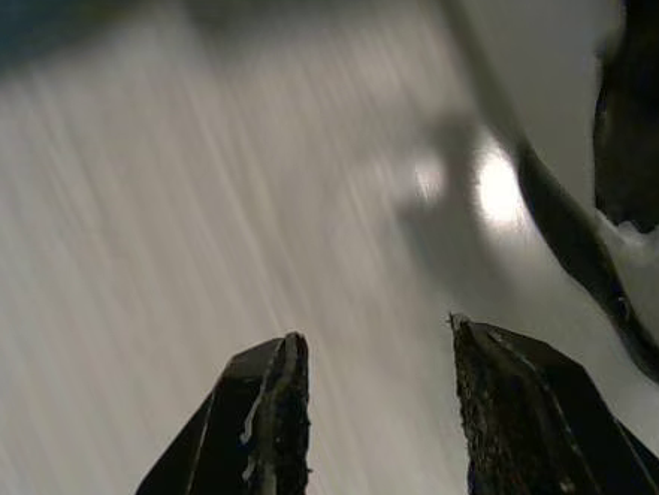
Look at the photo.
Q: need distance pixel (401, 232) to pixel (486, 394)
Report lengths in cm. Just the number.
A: 35.3
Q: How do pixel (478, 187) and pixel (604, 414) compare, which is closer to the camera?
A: pixel (604, 414)
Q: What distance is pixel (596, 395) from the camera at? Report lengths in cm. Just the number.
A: 7.4
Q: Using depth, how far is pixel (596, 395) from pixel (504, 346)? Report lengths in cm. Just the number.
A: 1.6
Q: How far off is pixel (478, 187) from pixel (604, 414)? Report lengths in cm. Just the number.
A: 37.0
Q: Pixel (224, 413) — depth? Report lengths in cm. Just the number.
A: 7.5
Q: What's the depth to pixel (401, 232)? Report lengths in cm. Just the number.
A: 43.9
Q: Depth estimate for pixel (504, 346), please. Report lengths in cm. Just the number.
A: 8.8
